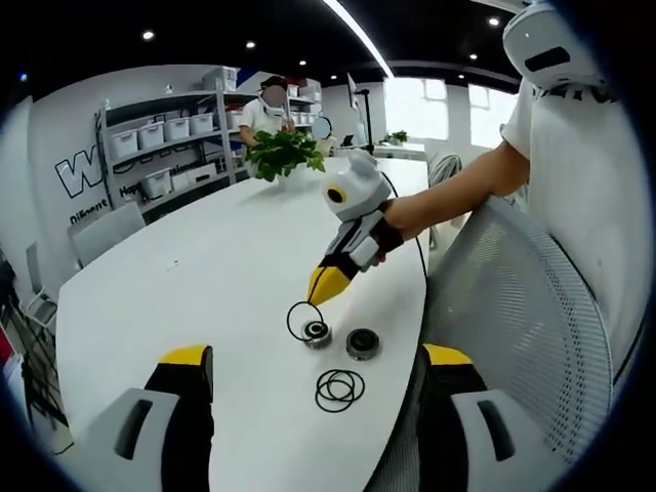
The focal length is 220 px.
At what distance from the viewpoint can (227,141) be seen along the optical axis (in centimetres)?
220.3

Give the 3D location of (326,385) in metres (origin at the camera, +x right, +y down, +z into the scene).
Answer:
(0.002, 0.159, 0.222)

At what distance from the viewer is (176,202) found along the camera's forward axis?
2159mm

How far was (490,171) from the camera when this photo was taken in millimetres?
257

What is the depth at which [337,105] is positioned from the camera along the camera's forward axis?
466.3cm

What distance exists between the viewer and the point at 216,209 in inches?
34.58

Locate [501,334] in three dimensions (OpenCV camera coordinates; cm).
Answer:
(17.9, 8.4, 15.2)

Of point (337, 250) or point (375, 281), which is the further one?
point (375, 281)

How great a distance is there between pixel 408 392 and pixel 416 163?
1.743 metres

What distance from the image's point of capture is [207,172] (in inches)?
89.99

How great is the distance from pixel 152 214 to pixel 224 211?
1889 mm

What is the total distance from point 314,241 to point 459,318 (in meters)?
0.378

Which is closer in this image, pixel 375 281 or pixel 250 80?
pixel 375 281

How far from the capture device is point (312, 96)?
12.068 ft

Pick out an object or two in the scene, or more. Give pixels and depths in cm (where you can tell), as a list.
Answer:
- potted plant (282,154): 85.5 cm
- held ring (304,321)
- wheels (361,343): 25.3 cm

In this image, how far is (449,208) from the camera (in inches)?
11.08

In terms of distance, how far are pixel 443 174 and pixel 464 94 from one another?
16.067ft

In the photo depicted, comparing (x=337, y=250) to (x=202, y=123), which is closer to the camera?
(x=337, y=250)
